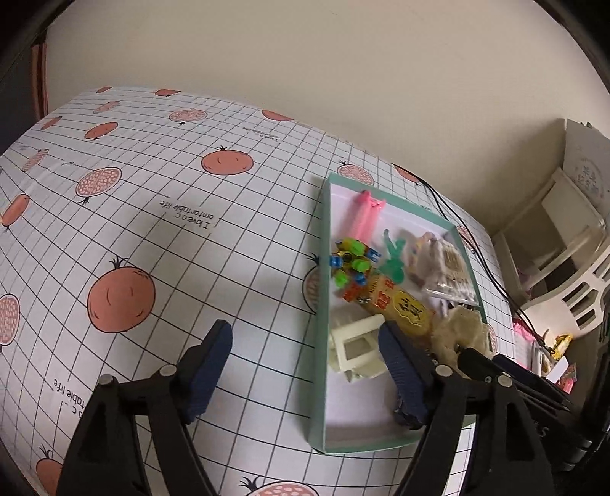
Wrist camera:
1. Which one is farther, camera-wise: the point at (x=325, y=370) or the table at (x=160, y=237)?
the table at (x=160, y=237)
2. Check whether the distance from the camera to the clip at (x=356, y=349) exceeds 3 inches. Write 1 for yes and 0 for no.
1
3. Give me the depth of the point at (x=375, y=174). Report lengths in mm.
about 395 millimeters
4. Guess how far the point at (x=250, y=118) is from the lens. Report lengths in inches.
about 15.0 inches
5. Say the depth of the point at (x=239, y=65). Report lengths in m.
about 0.333 meters
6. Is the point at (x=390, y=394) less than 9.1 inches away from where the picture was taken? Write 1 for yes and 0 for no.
1
